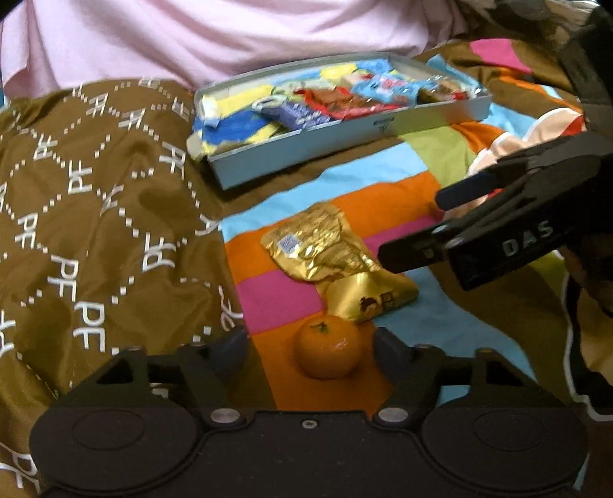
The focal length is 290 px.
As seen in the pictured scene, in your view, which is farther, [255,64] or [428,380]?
[255,64]

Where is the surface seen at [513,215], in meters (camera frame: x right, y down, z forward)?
(0.069, -0.017, 0.078)

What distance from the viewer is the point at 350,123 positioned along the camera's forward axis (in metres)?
0.24

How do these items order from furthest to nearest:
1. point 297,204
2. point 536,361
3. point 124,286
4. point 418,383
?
point 297,204 → point 124,286 → point 536,361 → point 418,383

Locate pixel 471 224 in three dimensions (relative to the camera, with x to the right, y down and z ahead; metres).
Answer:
(0.065, -0.016, 0.101)

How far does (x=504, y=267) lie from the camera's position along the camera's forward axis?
0.270 feet

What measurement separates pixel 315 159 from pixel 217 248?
128 millimetres

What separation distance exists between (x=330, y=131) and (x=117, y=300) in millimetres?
217

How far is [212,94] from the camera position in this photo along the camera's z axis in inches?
14.44

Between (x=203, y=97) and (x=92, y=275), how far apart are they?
0.33m

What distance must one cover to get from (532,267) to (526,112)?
0.873 feet

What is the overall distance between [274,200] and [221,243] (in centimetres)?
6.2

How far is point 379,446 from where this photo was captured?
5.0cm

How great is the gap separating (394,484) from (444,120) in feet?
1.11

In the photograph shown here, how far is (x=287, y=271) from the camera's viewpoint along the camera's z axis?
19.3 cm

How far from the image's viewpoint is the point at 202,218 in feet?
0.77

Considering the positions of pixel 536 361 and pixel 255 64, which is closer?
pixel 536 361

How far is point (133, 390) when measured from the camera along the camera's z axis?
0.205 ft

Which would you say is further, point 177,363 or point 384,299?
point 384,299

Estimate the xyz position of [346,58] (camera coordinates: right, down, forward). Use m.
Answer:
(0.063, -0.355, 0.399)

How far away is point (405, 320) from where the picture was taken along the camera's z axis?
0.17 metres

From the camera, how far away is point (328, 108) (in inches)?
10.13

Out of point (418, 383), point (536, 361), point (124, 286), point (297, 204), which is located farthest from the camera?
point (297, 204)
